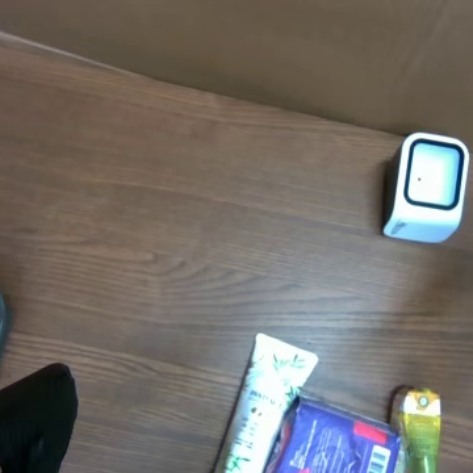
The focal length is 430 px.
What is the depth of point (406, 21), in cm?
47.1
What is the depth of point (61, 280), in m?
0.510
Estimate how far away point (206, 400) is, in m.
0.487
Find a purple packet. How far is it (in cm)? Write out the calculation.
Location: (333, 442)
Endpoints: (280, 434), (397, 434)
Span in the image = 397 - 280 = 117 px
Physical span ~ 12.5 cm
Depth = focal length * physical span / span in the image = 430 * 12.5 / 117 = 45.9 cm
